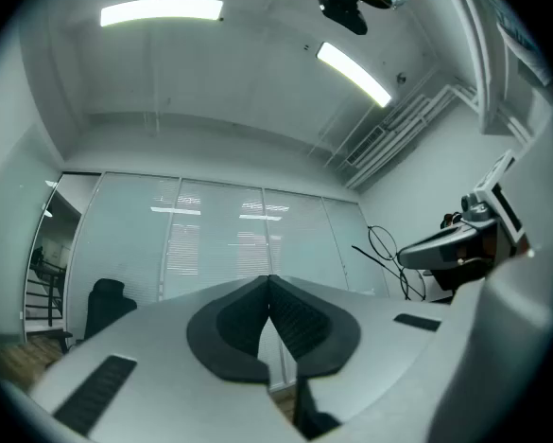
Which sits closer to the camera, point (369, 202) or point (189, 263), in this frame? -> point (189, 263)
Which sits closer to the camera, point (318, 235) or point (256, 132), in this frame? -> point (318, 235)
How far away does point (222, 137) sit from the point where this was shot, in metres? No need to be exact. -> 2.2
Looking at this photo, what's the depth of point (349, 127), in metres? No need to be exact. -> 2.4
